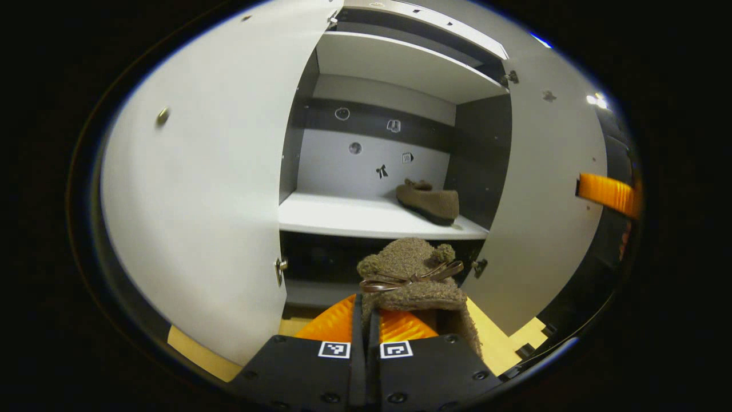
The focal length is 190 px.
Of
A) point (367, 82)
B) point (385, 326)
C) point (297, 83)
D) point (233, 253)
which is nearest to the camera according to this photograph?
point (385, 326)

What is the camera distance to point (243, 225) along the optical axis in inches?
6.33

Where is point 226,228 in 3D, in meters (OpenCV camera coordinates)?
(-0.120, 0.019, 0.125)

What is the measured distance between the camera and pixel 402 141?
534 mm

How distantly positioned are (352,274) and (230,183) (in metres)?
0.39

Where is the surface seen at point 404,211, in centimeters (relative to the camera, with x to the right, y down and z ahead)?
(10.5, 0.7, 48.0)

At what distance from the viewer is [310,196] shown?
489 mm

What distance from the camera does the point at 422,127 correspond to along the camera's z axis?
524 millimetres

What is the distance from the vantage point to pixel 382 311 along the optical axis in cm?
10.5

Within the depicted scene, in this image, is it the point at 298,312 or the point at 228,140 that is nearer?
the point at 228,140

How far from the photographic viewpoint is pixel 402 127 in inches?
20.38

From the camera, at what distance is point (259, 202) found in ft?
0.65

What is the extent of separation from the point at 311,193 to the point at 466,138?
0.53 meters

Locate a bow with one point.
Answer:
(413, 278)

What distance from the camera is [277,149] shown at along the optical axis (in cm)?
23.0

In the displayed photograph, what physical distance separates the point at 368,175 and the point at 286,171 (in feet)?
0.87

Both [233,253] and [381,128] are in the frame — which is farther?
[381,128]

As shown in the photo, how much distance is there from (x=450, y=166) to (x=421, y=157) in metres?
0.12
